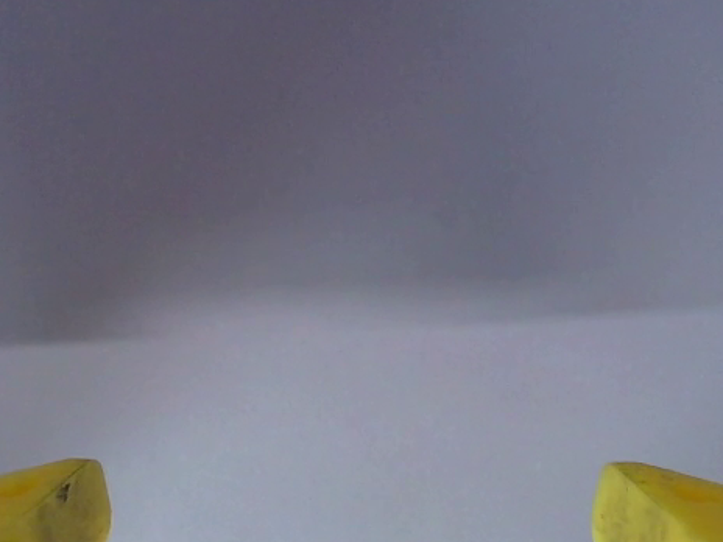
camera-to-surface at (x=566, y=67) distance - 11 cm
deeper of the surface at (x=697, y=365) and the surface at (x=296, y=130) - the surface at (x=697, y=365)
the surface at (x=624, y=469) camera range - 9 cm
dist the surface at (x=719, y=358) to the surface at (x=137, y=3) - 13 cm
the surface at (x=661, y=158) distance from viewpoint - 11 cm
camera-to-surface at (x=719, y=358) distance - 13 cm
the surface at (x=137, y=3) distance from lens - 10 cm
